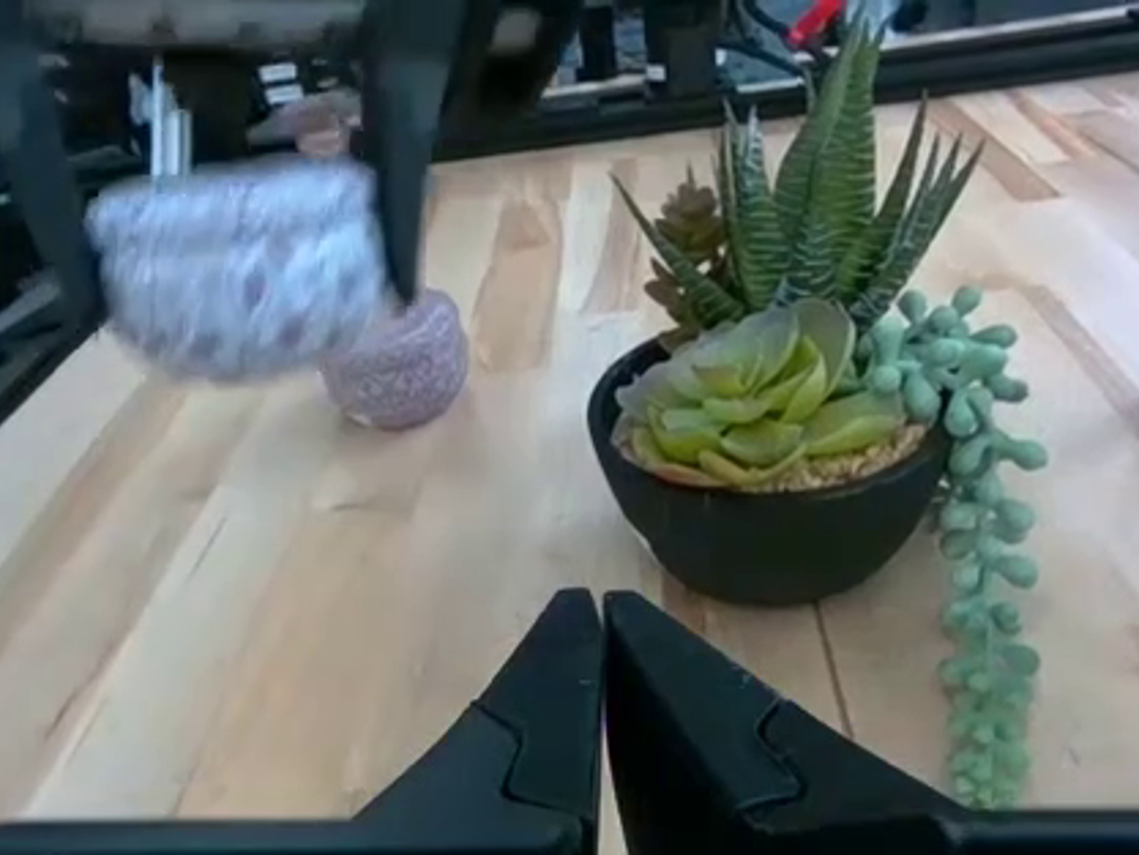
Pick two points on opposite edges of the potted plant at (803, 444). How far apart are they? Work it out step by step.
True span ≈ 10.8 cm
Edges: (613, 486), (1026, 395)
Span in pixels = √((1026 − 613)² + (486 − 395)²) = 423 px
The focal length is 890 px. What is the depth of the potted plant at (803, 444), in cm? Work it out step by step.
Depth = focal length × true span / span in pixels = 890 × 10.8 / 423 = 22.7 cm
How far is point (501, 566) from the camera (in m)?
0.30
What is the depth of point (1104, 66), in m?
0.60
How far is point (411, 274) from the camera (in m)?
0.20
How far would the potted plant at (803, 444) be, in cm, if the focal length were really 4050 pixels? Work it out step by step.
Depth = focal length × true span / span in pixels = 4050 × 10.8 / 423 = 103.4 cm
